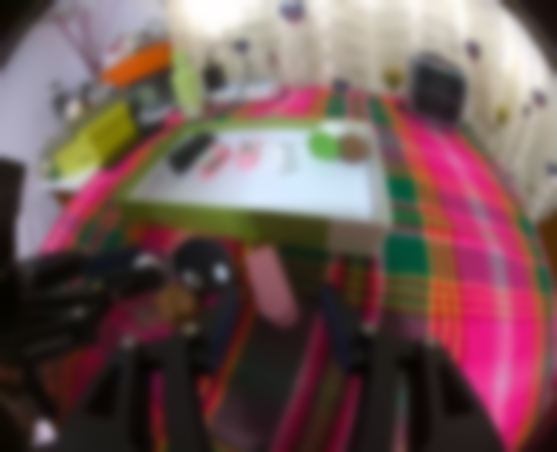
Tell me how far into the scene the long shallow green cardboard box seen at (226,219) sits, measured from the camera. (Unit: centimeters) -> about 14.3 centimetres
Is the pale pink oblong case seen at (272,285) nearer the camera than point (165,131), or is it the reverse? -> the pale pink oblong case seen at (272,285)
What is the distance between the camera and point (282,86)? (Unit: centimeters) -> about 44.4 centimetres
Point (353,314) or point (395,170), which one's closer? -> point (353,314)
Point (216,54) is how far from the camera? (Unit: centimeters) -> about 43.7 centimetres
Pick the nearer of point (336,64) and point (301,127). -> point (301,127)
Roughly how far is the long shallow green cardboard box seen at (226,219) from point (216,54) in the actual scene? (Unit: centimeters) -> about 60.2 centimetres
